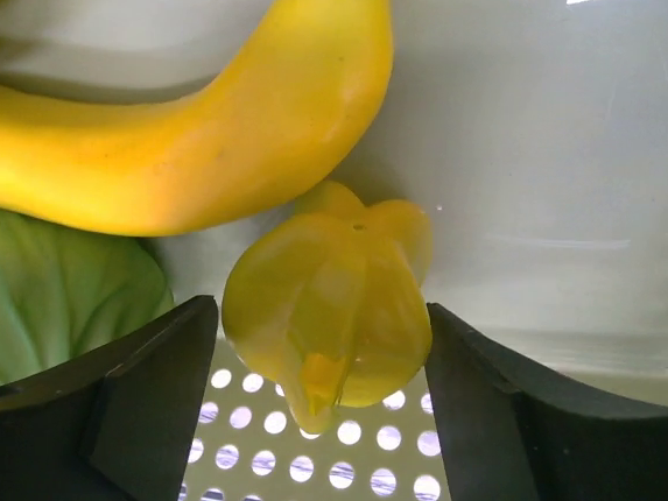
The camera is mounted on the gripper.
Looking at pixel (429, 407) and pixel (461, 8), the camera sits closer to pixel (461, 8).
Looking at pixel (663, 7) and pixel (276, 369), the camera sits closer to pixel (663, 7).
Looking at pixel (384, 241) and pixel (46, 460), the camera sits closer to pixel (46, 460).
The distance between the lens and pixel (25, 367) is 12.1 cm.
